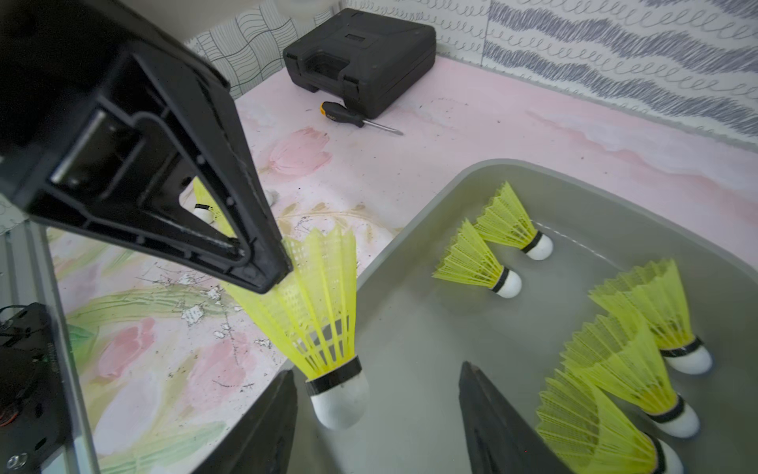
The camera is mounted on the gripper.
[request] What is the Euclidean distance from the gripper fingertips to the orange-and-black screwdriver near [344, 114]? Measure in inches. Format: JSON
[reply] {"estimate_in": 16.6}
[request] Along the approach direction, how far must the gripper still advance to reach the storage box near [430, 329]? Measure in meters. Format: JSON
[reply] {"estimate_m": 0.133}
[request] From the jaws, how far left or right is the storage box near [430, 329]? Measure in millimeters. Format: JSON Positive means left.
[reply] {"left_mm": -53}
